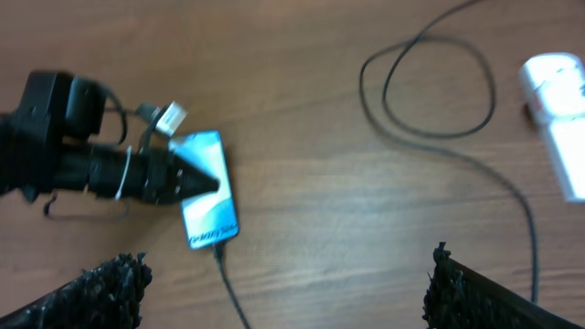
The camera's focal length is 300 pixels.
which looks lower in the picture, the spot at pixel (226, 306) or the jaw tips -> the spot at pixel (226, 306)
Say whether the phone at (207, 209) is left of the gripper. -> yes
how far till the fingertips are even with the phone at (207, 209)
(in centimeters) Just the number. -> 27.3
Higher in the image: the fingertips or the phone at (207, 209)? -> the phone at (207, 209)
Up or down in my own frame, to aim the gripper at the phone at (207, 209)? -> down
